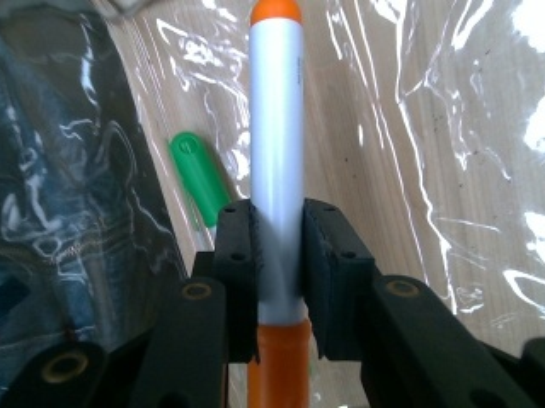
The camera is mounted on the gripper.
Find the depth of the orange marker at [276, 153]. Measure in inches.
approximately 4.0 in
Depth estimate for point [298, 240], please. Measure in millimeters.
approximately 106 mm
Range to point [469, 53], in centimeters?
approximately 16.1 cm
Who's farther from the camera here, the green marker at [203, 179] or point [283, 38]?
the green marker at [203, 179]
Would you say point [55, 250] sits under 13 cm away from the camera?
no
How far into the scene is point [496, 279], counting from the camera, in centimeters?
approximately 17.5 cm
